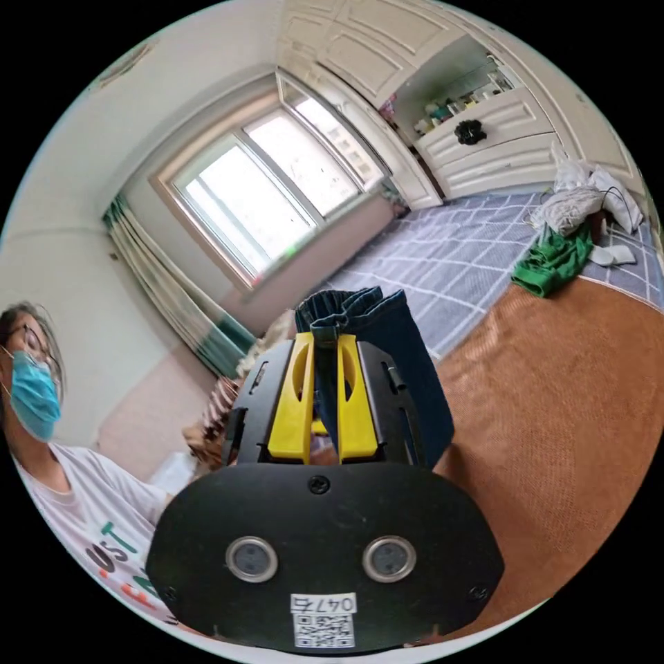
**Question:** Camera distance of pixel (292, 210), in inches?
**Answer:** 81.5 inches.

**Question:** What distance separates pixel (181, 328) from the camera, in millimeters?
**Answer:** 1729 millimeters.

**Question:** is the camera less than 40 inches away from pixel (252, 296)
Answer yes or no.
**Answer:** No.

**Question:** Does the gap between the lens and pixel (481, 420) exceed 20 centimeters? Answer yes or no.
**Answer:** Yes.

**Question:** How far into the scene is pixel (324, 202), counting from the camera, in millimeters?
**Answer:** 2107 millimeters.

